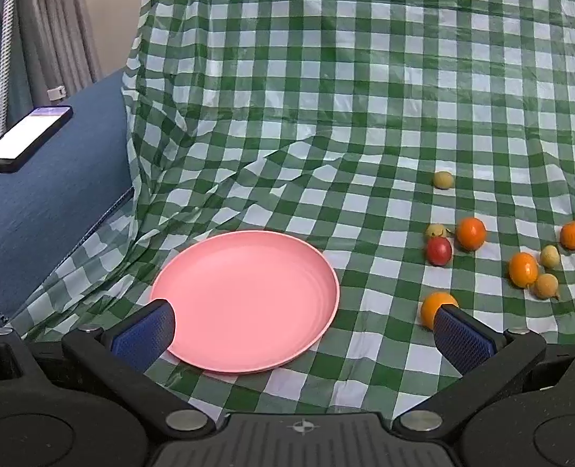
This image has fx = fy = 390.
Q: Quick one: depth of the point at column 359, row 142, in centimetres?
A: 66.0 centimetres
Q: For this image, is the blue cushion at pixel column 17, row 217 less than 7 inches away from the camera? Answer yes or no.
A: no
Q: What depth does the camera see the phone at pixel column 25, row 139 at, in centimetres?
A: 42.2 centimetres
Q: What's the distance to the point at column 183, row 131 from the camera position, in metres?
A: 0.662 metres
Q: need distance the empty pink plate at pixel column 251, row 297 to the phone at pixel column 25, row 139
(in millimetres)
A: 353 millimetres
